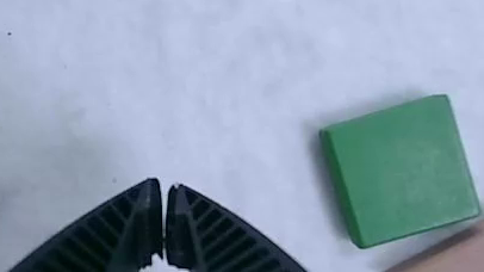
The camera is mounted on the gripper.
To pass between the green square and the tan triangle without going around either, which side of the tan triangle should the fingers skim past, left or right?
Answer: left
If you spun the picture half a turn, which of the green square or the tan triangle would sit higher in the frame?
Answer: the tan triangle
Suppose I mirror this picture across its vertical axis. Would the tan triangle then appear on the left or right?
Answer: left
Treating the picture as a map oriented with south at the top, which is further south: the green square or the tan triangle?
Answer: the green square
